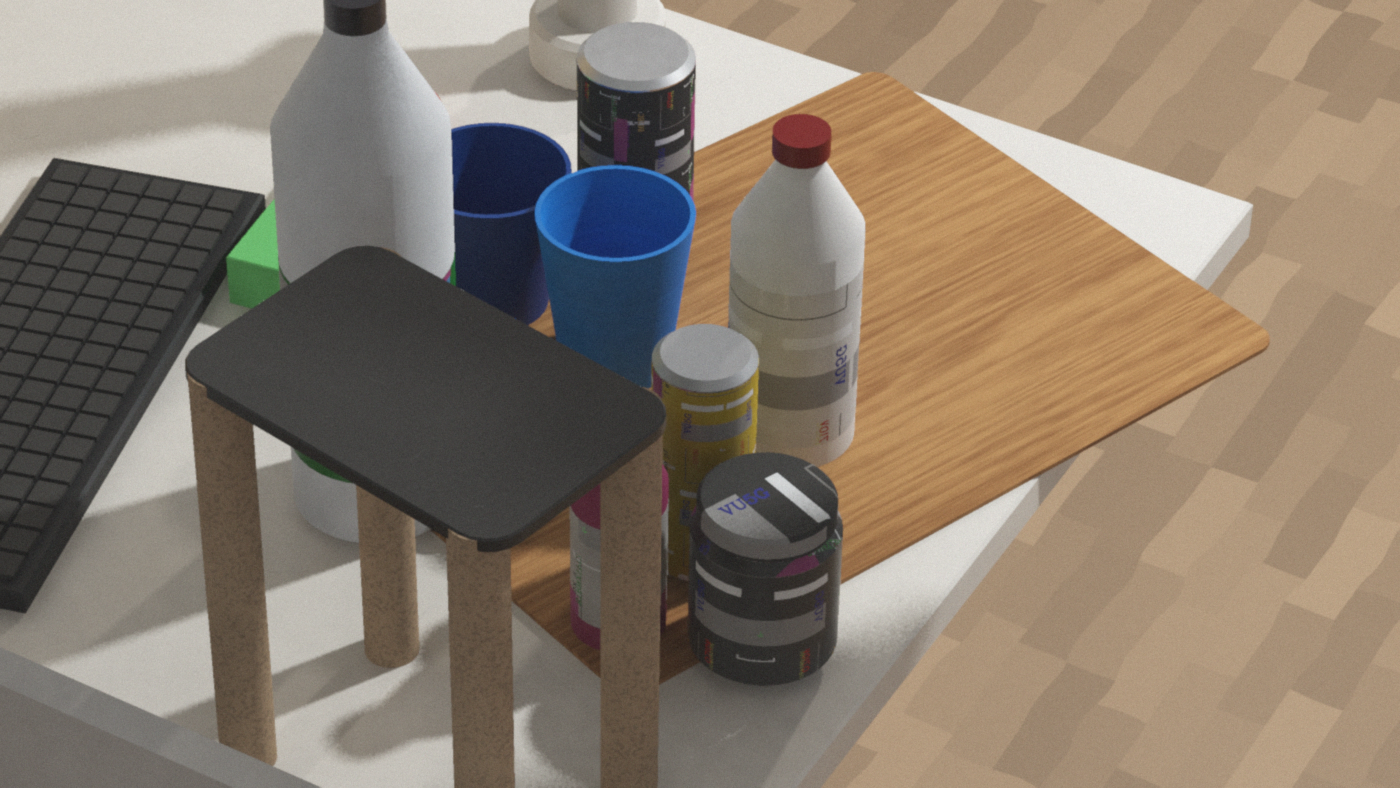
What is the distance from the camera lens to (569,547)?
1.998 metres

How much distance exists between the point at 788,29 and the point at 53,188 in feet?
5.149

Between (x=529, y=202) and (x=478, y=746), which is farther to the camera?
(x=529, y=202)

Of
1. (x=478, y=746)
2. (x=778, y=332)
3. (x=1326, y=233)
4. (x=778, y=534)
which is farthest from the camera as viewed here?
(x=1326, y=233)

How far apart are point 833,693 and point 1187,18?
1913mm

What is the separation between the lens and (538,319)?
214.6cm

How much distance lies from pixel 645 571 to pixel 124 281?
1.672 ft

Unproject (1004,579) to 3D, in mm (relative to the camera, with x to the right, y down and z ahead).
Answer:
(243, 148, 3089)

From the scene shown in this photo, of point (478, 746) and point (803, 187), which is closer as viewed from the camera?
point (478, 746)

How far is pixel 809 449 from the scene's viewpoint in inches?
80.38

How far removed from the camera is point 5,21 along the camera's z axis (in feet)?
7.778

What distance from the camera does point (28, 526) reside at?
78.08 inches

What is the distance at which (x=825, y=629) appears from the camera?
1.909 m

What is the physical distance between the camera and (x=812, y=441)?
2039mm

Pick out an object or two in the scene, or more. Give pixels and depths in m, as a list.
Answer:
- jar (764, 569): 1.867 m
- cup (615, 262): 2.021 m

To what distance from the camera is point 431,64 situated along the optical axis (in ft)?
7.685

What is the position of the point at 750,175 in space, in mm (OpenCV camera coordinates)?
(29, -127, 2254)

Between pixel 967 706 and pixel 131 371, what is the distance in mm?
1060
